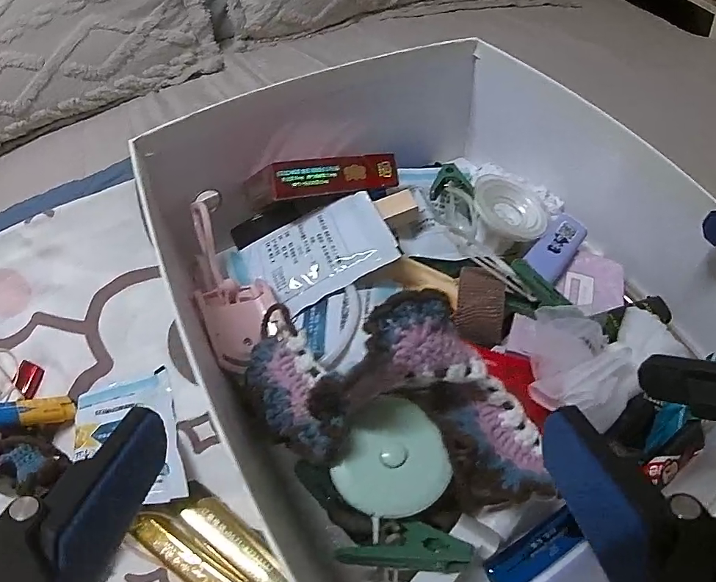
- Tell which is farther away: point x=217, y=1 or point x=488, y=471.
1) point x=488, y=471 2) point x=217, y=1
- 2
- Of point x=567, y=311 and point x=214, y=26, which has the smaller depth?
1) point x=214, y=26 2) point x=567, y=311
- 2
- Who is nearer to the camera, point x=14, y=46 or point x=681, y=311?
1) point x=14, y=46 2) point x=681, y=311
- 2
- Estimate the true distance between point x=214, y=26 and point x=681, y=311.
1) 69.5cm 2) 31.9cm 3) 14.7cm
- 1
- How far off is point x=524, y=505 from whoever took this picture?
1) 12.3cm 2) 17.9cm
- 2
